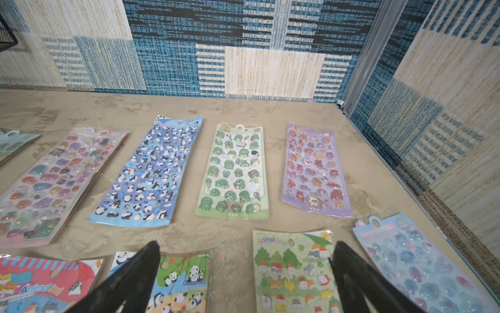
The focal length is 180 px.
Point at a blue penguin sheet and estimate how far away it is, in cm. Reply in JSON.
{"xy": [151, 170], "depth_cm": 27.5}
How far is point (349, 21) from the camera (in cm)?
40.5
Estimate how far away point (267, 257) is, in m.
0.20
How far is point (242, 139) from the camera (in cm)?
35.0
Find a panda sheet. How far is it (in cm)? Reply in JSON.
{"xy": [184, 282], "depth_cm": 17.7}
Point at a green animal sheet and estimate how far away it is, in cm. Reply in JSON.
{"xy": [292, 271], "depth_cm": 19.2}
